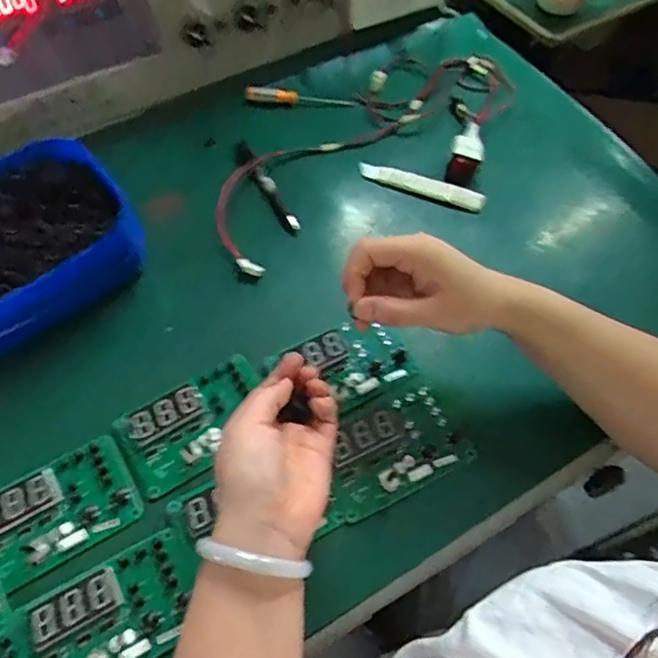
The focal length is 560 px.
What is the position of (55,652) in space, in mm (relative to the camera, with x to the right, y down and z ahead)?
(-190, 224, 388)

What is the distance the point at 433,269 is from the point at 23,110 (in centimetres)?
45.6

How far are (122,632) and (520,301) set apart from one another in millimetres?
368

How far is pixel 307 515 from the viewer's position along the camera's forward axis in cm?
32.9

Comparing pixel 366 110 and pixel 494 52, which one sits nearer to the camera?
pixel 366 110

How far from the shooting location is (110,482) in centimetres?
44.6

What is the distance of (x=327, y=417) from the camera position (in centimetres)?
38.0

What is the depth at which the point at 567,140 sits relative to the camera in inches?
24.25

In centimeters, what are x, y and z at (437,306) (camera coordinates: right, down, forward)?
(7.6, -1.6, 39.2)

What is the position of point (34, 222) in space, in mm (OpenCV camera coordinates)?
(-275, -99, 522)

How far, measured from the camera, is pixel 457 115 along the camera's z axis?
0.658 meters

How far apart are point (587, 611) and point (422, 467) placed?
0.559 ft

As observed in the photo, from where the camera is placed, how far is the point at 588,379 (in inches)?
16.82

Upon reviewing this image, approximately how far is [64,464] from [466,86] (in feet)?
1.974

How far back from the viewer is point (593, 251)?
649mm

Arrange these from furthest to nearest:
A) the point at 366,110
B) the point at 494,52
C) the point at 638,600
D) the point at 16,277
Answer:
the point at 494,52, the point at 366,110, the point at 16,277, the point at 638,600

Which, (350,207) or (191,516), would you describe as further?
(350,207)

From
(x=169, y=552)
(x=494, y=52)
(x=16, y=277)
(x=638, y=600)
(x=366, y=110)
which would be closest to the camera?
(x=638, y=600)

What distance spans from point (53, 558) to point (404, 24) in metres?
0.757

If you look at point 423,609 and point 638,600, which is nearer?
point 638,600

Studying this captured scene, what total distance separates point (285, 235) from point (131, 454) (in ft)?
0.875

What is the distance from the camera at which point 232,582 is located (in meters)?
0.306

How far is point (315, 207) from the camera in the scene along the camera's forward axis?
0.601 meters
